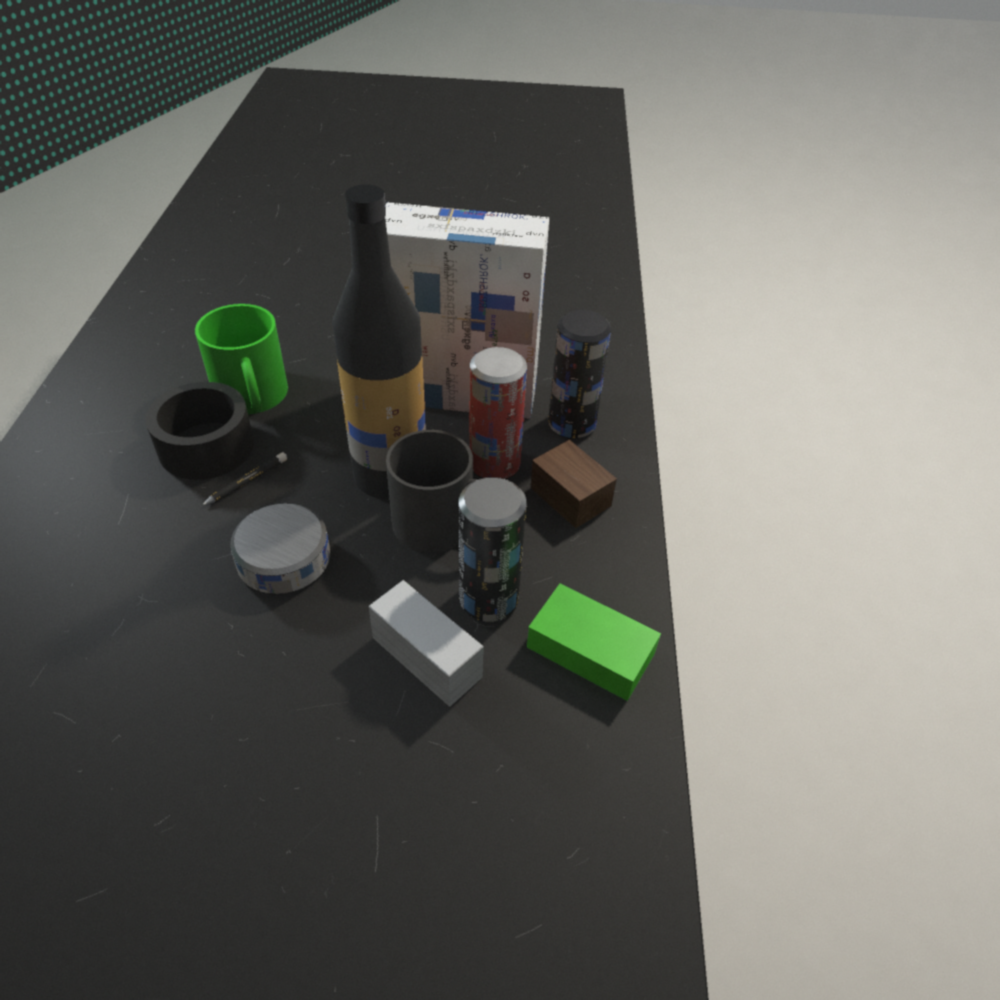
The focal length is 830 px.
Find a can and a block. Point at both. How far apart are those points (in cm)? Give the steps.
Can: pixel (496, 411), depth ≈ 77.6 cm
Block: pixel (572, 483), depth ≈ 79.4 cm
Difference in the image plane ≈ 9.9 cm
Depth difference = 79.4 − 77.6 = 1.8 cm
Total distance = √(difference in the image plane² + depth difference²) = √(9.9² + 1.8²) = 10.1 cm
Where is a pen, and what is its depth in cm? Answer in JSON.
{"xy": [246, 478], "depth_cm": 82.9}
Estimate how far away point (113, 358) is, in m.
0.966
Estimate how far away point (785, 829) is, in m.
1.396
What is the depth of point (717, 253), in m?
2.680
